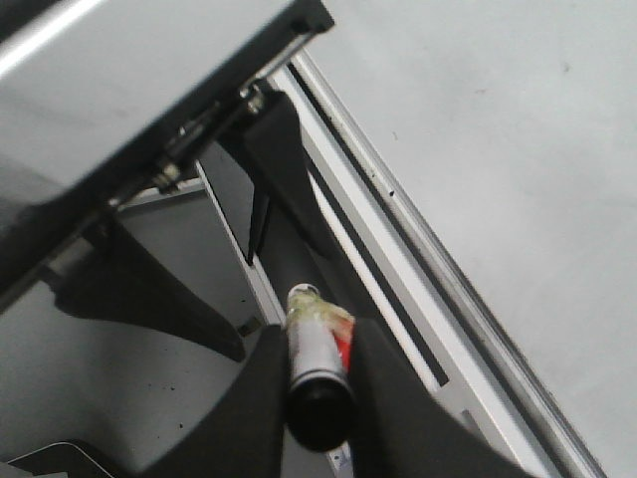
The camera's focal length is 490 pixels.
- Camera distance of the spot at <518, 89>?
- ~219 mm
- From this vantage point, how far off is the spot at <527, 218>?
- ~234 mm
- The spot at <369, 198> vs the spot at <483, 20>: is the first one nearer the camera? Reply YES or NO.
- NO
